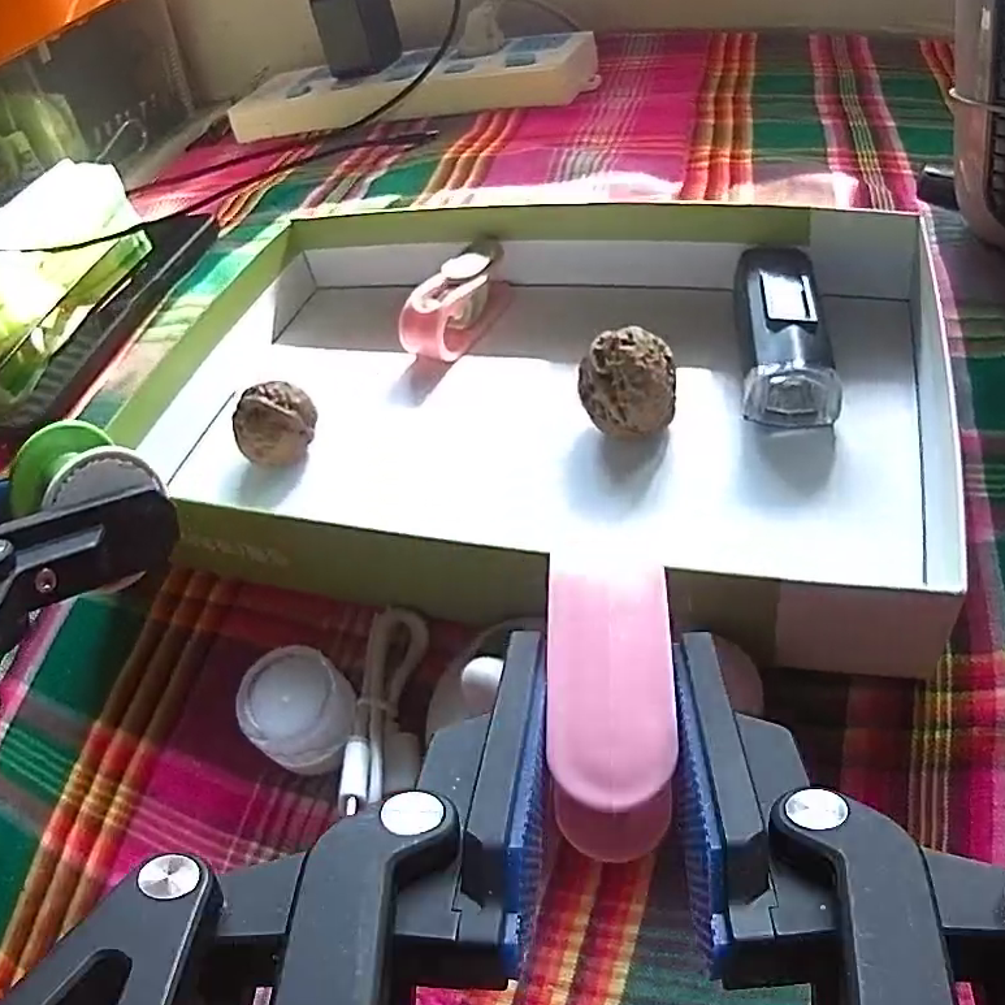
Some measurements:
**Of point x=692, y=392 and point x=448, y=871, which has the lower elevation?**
Point x=692, y=392

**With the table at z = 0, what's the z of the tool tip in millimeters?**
Approximately 46mm

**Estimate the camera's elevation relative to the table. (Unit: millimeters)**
Approximately 164mm

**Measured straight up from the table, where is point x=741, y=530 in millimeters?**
Approximately 0mm

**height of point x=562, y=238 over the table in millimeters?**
Approximately 23mm

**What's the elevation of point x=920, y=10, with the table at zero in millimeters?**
Approximately 19mm

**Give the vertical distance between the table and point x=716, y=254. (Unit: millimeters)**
Approximately 18mm

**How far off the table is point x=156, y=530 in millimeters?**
Approximately 54mm

